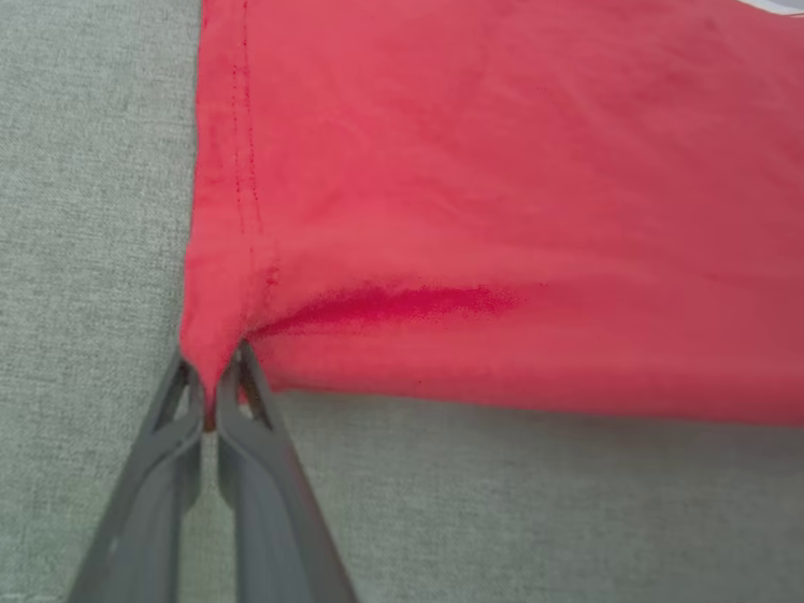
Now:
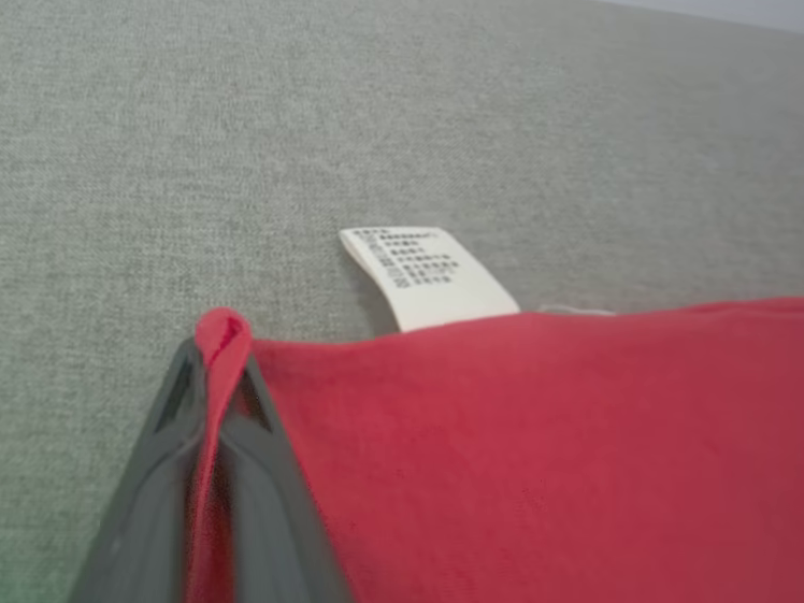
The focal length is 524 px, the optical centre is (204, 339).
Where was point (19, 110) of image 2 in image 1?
out of view
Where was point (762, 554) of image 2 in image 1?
[446, 33]
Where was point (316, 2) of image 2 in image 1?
out of view
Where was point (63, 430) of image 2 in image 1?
out of view
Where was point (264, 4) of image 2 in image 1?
out of view
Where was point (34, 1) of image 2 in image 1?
out of view
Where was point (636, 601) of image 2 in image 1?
[374, 28]
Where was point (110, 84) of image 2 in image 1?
out of view
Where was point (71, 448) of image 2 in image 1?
out of view
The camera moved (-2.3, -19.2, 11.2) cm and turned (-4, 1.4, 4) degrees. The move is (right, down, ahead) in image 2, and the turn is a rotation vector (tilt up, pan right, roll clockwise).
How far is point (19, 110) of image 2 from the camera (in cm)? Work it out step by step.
Same point in image 1: out of view, so can't triangulate
Depth: about 14.7 cm
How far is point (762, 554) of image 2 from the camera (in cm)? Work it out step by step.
Same point in image 1: (446, 33)
Lens distortion: too large to triangulate
Depth: about 9.6 cm
